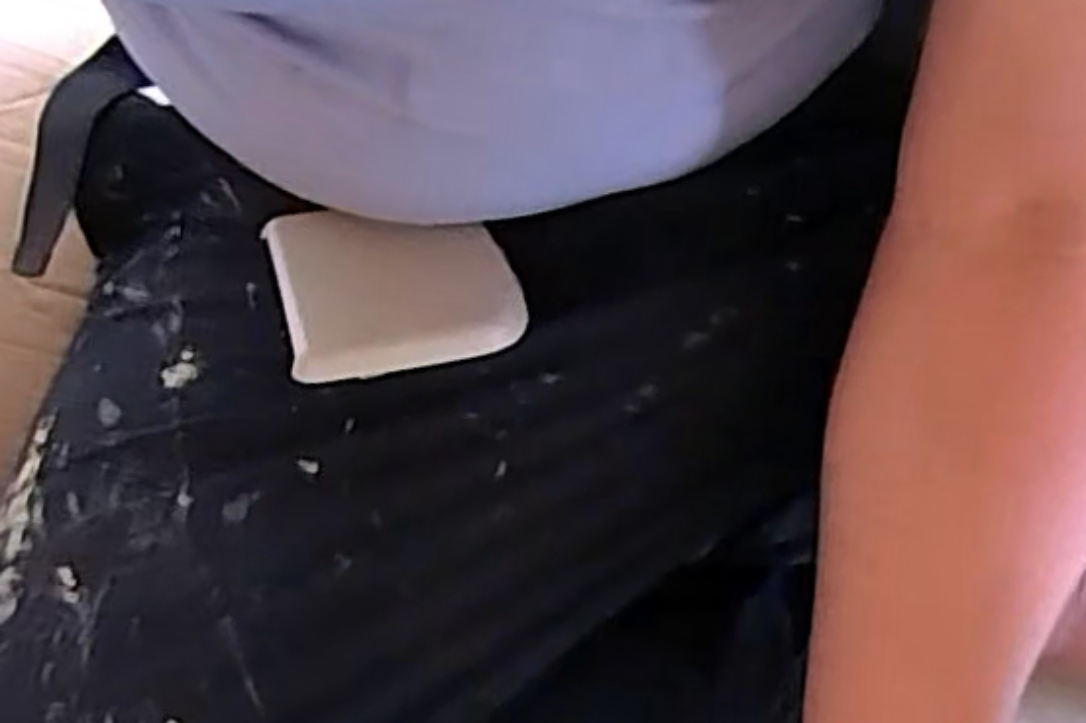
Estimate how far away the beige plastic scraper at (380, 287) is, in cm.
40.5
